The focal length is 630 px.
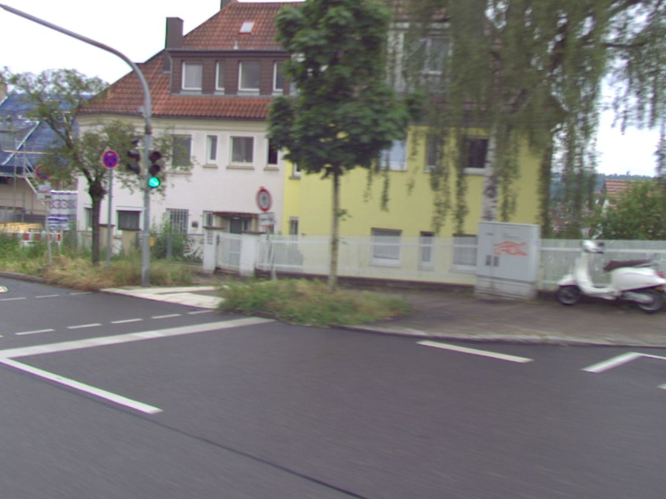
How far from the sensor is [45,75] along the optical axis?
1447 centimetres

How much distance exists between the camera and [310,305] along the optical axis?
1007 cm

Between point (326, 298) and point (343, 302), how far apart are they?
373mm

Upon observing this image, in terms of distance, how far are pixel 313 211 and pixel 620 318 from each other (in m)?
11.8

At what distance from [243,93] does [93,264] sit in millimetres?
12064

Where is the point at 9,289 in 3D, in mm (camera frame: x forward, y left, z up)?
(15025, 7680, -909)

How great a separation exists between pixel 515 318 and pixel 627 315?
197 cm

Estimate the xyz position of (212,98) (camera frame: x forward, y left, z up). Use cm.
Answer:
(2550, 495, 603)

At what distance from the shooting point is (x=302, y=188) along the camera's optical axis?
2437 centimetres

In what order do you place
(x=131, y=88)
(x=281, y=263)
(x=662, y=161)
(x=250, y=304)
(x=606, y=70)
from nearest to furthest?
(x=606, y=70) → (x=250, y=304) → (x=662, y=161) → (x=281, y=263) → (x=131, y=88)

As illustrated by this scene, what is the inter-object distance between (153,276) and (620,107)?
11726mm

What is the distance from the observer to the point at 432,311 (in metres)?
10.7

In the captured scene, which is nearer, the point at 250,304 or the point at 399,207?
the point at 250,304

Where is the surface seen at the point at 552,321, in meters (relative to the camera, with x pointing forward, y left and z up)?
(9.57, -3.30, -1.05)

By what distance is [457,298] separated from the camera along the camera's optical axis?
41.1 feet

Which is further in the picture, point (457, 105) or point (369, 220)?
point (369, 220)

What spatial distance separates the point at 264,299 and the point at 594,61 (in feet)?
22.1

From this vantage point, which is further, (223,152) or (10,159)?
(10,159)

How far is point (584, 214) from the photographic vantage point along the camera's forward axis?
12805 millimetres

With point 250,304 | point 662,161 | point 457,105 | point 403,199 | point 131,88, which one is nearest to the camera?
point 250,304

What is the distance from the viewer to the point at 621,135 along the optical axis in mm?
14824

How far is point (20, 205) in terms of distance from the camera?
1543 inches

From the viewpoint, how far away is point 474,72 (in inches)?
409
